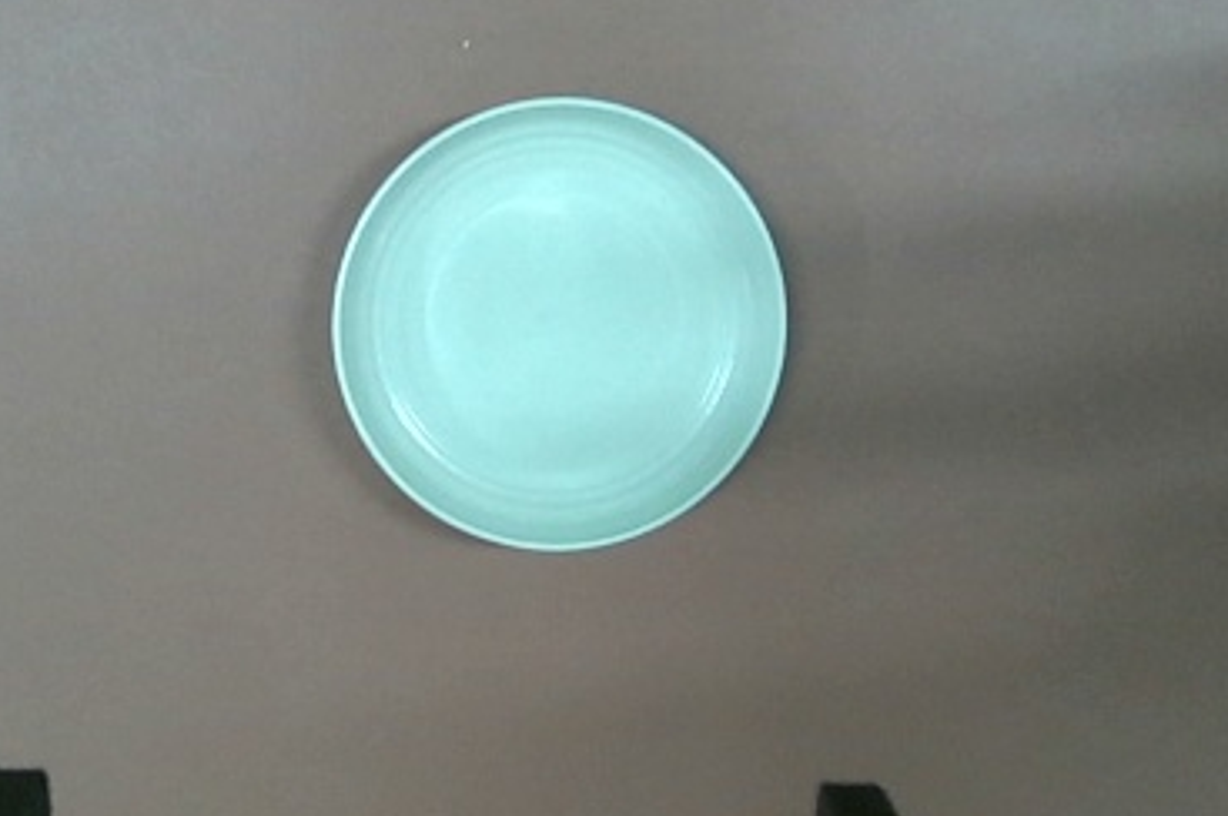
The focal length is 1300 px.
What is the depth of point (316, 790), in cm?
57.1
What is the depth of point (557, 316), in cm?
54.0
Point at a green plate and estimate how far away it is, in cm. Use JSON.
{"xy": [560, 302], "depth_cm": 53.9}
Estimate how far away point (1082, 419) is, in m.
0.550
